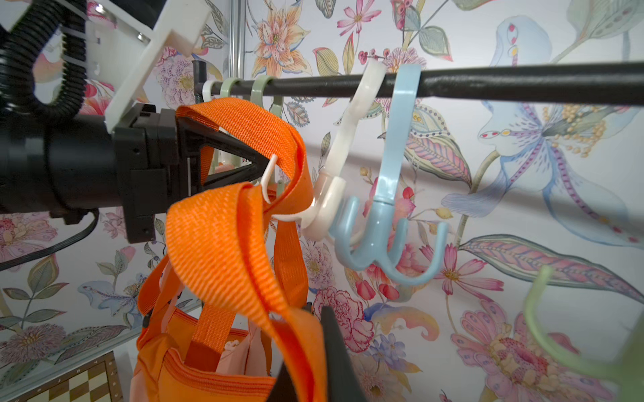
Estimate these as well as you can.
Query: Checking: how far is the spot at pixel (162, 84) from my camera right now?
1: 0.541 metres 2: 0.298 metres 3: 0.982 metres 4: 0.164 metres
Result: 1
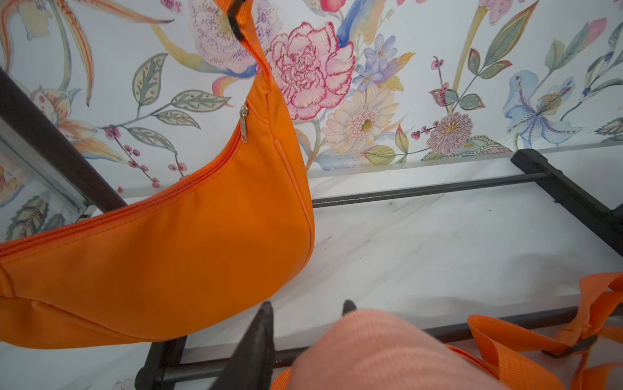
Query: Checking: how far is the spot at pixel (353, 332) from my camera right now?
1: 0.164 metres 2: 0.076 metres
Result: 2
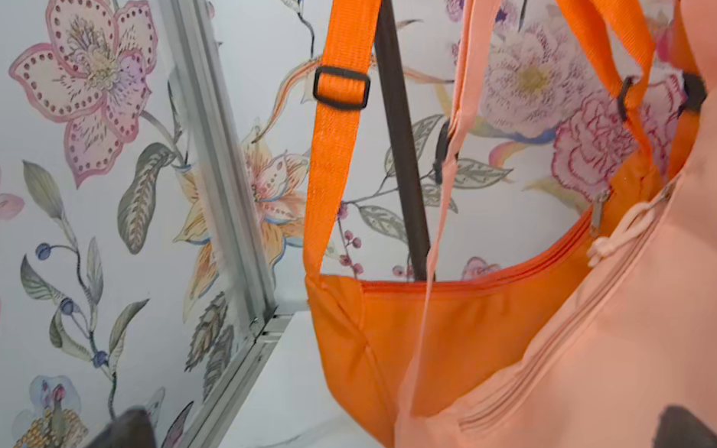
Query: Checking: how far is the peach bag at (618, 360) from my camera right now?
1: 0.286 metres 2: 0.167 metres 3: 0.057 metres 4: 0.097 metres
Result: 1
